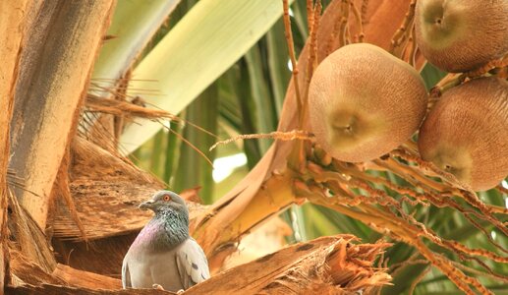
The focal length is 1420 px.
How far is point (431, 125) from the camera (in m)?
2.040
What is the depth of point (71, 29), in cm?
223.7
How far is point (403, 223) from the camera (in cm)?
225.7
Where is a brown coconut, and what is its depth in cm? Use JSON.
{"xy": [365, 102], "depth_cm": 200.9}
